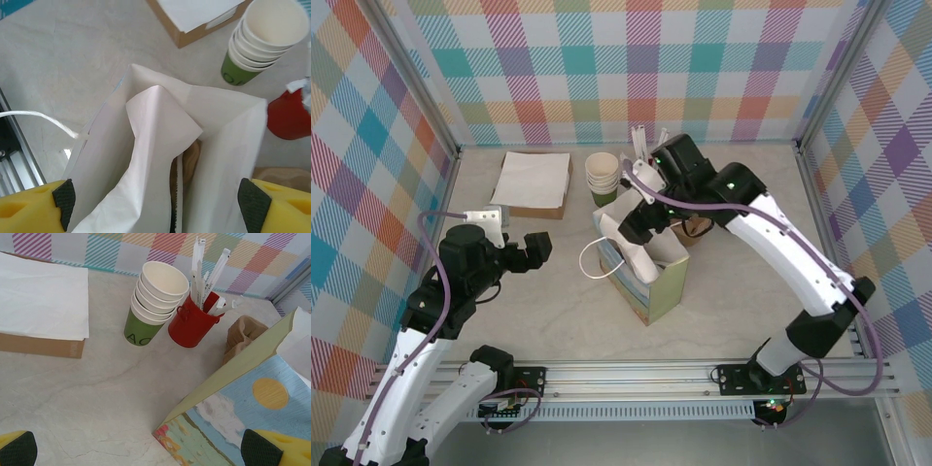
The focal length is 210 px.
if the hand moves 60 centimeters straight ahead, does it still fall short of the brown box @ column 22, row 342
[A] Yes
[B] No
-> B
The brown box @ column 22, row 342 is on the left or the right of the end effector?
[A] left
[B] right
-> A
